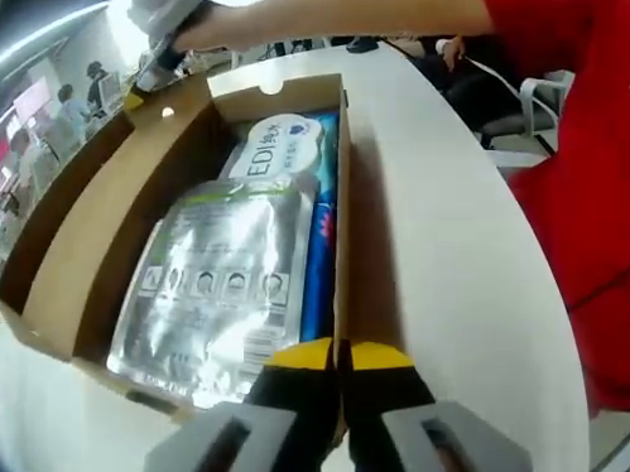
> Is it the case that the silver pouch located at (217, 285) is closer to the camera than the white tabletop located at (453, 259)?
yep
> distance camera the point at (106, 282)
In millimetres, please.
139 mm
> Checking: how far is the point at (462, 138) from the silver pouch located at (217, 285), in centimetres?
31.5 cm
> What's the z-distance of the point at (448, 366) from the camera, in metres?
0.148 m
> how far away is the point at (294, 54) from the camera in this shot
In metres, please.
0.656 m
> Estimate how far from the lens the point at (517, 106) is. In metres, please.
0.574 m
